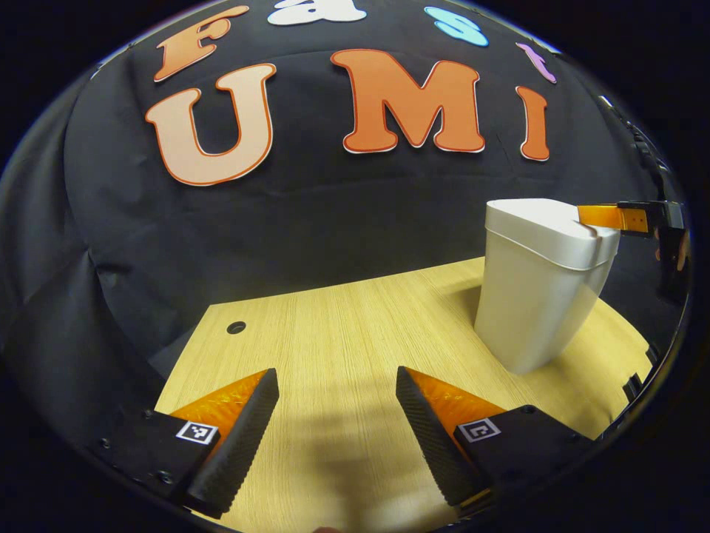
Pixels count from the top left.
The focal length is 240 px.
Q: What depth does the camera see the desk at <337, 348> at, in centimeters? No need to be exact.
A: About 41 cm
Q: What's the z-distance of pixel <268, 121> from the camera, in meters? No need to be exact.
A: About 0.35 m
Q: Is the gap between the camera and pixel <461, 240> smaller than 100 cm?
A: Yep
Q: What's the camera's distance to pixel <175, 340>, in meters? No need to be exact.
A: About 0.52 m
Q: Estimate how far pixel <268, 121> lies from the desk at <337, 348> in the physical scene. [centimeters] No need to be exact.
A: About 51 cm
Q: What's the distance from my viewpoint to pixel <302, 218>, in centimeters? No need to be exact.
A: About 48 cm
